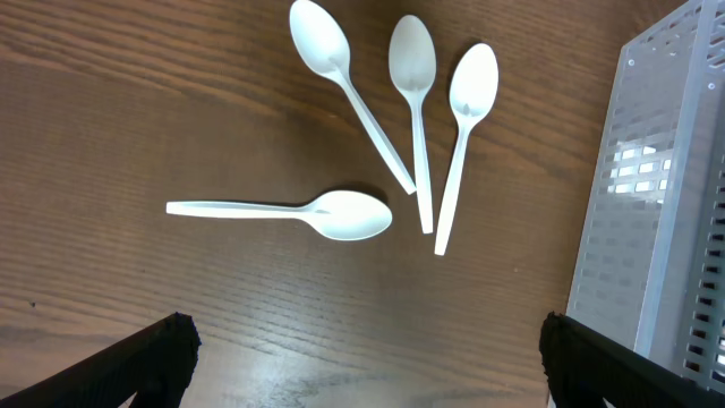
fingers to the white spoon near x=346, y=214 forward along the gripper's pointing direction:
18 centimeters
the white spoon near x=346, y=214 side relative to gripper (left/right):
left
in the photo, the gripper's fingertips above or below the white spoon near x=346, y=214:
below
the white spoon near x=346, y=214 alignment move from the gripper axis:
1 centimeter left, 6 centimeters down
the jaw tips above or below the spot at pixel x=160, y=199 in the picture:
below
